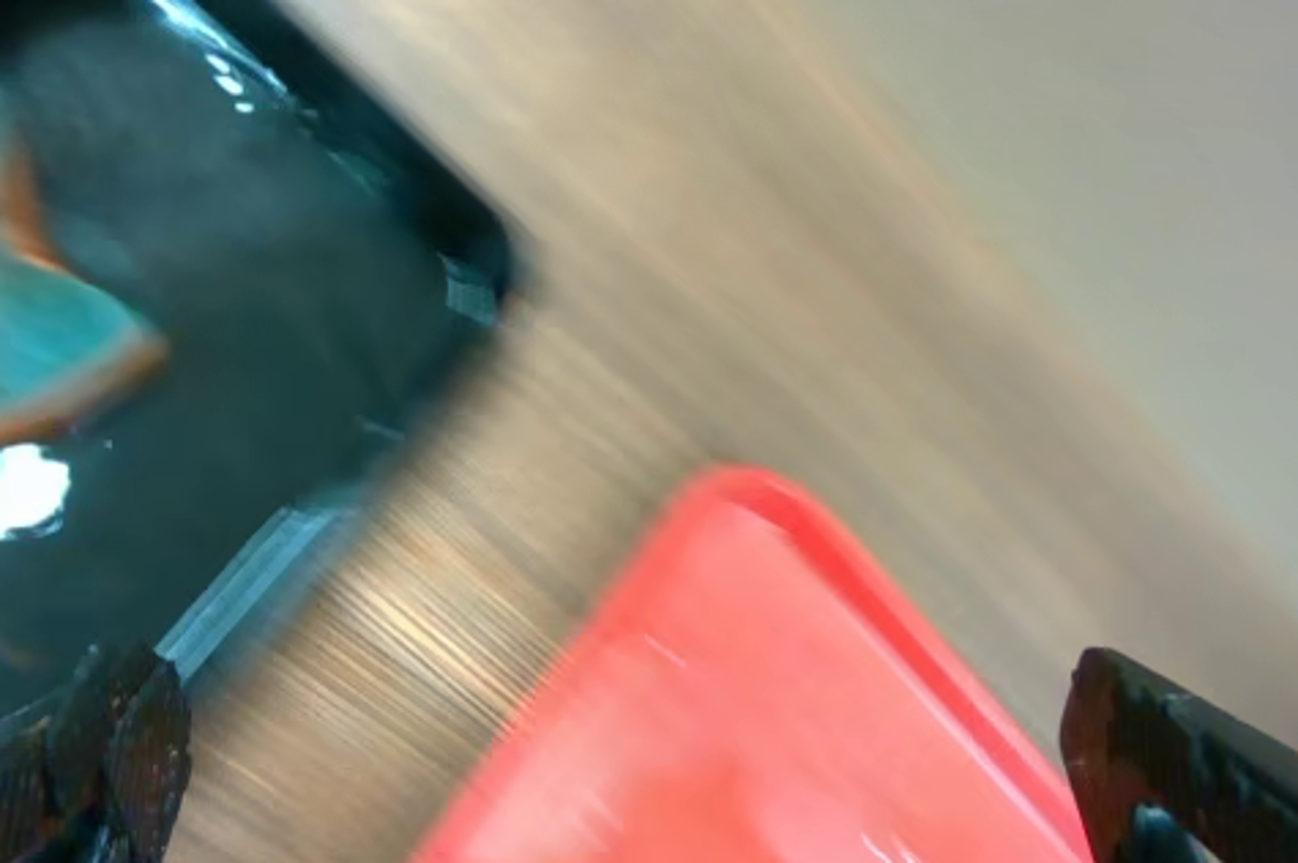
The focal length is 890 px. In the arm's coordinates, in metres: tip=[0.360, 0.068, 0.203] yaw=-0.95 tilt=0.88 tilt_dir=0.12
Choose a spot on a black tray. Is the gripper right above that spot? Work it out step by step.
Black tray: at (315, 269)
Where the gripper would land: (270, 662)
Gap right in the picture ~ -0.001 m
Gap up in the picture ~ 0.131 m
Picture right, in the arm's axes = (cos(yaw), sin(yaw)) = (cos(-0.95), sin(-0.95)) = (0.582, -0.813)
Picture up, in the arm's axes = (-sin(yaw), cos(yaw)) = (0.813, 0.582)
Move = gap right * picture right + gap up * picture up = -0.001 * (0.582, -0.813) + 0.131 * (0.813, 0.582) = (0.106, 0.077) m
Goal = tip + move = (0.360, 0.068) + (0.106, 0.077) = (0.466, 0.145) m
Distance to move = sqrt(0.106**2 + 0.077**2) = 0.131 m
Lined up (within 0.02 m)? 0.131 >= 0.02, so no
